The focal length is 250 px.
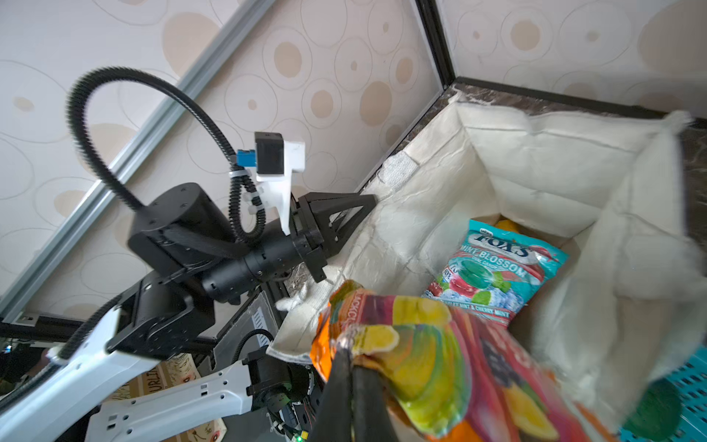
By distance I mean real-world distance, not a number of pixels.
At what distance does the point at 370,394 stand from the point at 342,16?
0.633 m

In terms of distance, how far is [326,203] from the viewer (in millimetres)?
275

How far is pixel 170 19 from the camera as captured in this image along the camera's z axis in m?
0.390

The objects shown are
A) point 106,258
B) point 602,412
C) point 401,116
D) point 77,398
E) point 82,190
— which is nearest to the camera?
point 602,412

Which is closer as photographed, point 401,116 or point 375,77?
point 375,77

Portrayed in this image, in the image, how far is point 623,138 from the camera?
0.175m

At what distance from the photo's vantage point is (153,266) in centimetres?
21.9

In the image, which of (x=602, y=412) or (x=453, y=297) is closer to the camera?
(x=602, y=412)

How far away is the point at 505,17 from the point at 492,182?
0.379 m

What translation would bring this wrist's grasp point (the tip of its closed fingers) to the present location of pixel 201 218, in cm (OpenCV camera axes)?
(-13.4, -5.0, 12.5)

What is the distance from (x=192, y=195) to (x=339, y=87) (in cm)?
47.2

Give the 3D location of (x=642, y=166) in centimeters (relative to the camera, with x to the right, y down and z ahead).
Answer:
(19.4, -3.3, 16.6)

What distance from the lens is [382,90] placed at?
0.652m

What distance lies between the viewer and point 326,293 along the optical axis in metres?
0.298

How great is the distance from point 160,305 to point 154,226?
3.19 inches

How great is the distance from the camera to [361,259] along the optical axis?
32.5cm

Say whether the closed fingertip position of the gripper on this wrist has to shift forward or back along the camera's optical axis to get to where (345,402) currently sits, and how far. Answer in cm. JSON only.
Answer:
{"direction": "back", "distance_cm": 2.8}

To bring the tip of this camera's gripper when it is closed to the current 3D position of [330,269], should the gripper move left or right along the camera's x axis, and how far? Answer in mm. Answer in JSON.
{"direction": "left", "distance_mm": 27}

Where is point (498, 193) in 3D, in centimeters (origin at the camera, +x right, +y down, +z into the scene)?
(21.0, -3.4, 35.9)

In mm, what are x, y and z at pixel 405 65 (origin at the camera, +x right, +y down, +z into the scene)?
(138, -379, 652)

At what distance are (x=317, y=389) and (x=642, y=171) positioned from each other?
54.7 centimetres

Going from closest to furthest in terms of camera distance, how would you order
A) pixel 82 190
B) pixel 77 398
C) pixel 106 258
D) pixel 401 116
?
pixel 77 398
pixel 82 190
pixel 106 258
pixel 401 116

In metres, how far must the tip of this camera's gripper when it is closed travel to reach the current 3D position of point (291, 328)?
0.225

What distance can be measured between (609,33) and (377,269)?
0.511 m

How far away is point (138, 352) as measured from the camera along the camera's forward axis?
0.242 metres

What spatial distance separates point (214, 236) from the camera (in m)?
0.231

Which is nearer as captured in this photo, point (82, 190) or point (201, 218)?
point (201, 218)
